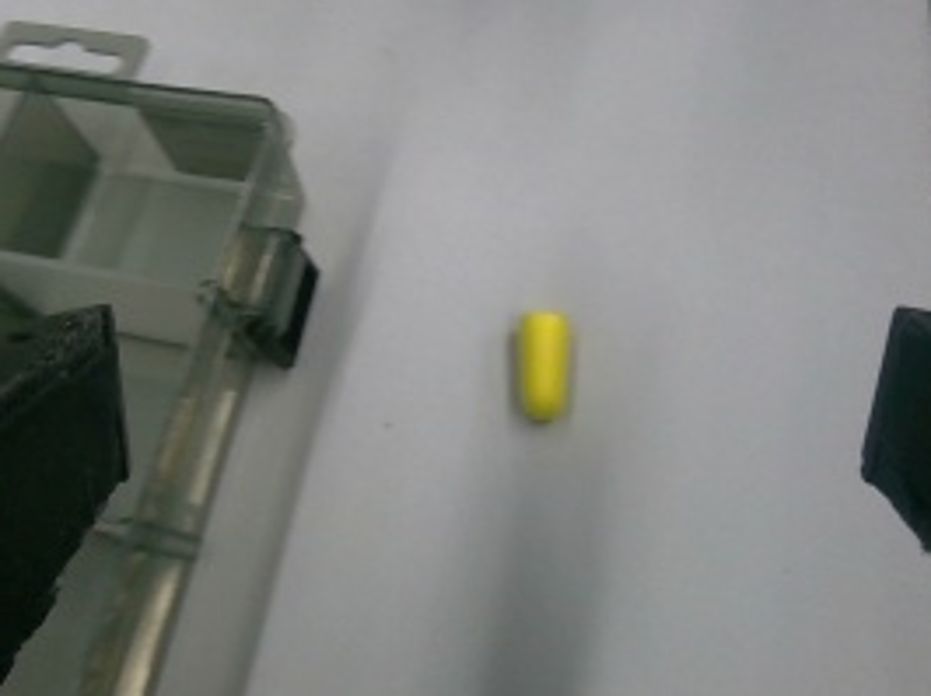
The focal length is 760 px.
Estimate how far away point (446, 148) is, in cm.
21.8
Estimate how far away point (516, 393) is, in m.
0.187
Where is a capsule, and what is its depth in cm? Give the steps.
Position in the image: (544, 365)
Edges: (544, 313), (544, 421)
Size in the image = 421 - 313 = 108 px
Physical size ≈ 2.5 cm
Distance = focal length * physical size / size in the image = 760 * 2.5 / 108 = 17.6 cm
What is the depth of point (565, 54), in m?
0.228
